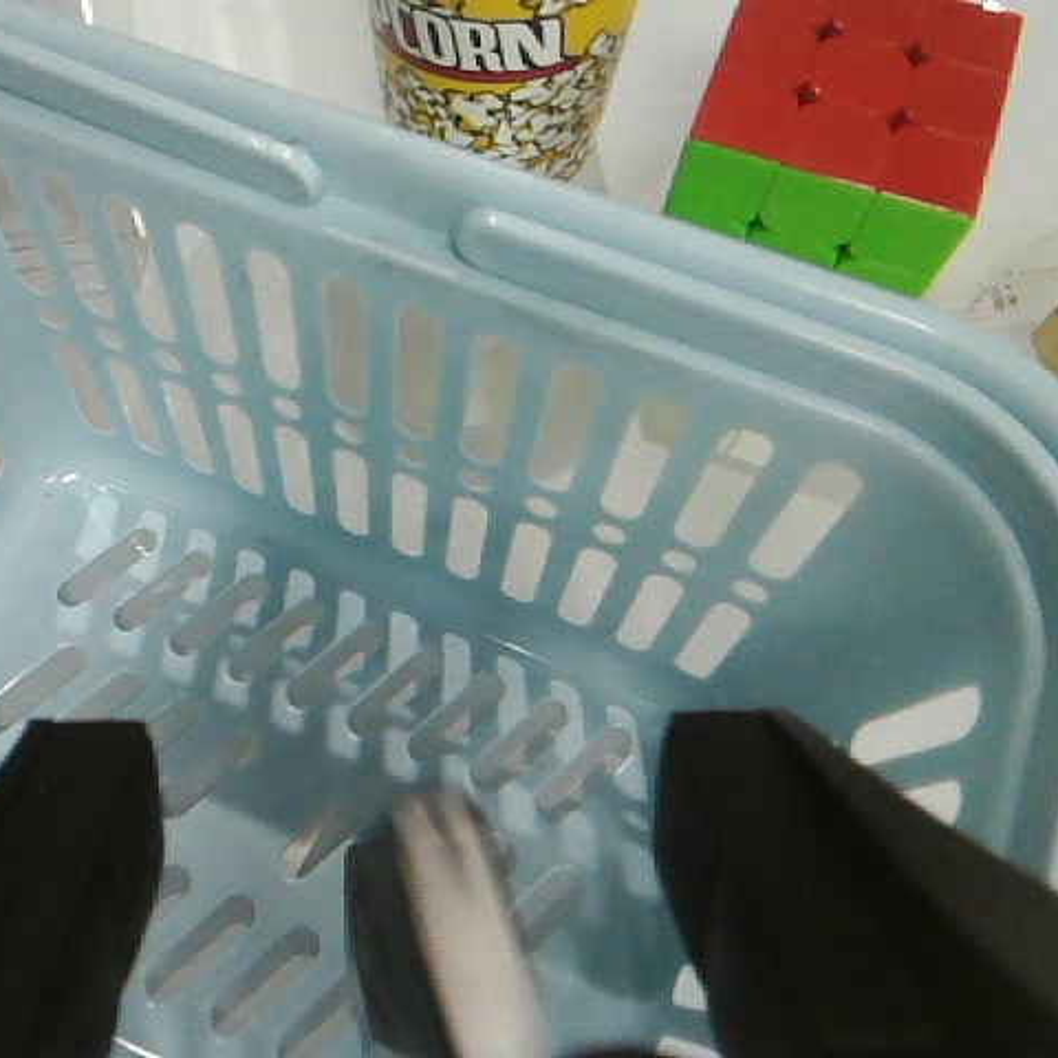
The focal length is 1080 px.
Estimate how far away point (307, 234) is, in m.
0.229
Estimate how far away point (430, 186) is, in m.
0.219
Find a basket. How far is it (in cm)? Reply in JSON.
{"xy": [135, 384], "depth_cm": 33.1}
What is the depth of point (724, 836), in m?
0.096
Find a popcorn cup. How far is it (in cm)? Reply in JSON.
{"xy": [503, 78], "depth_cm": 35.9}
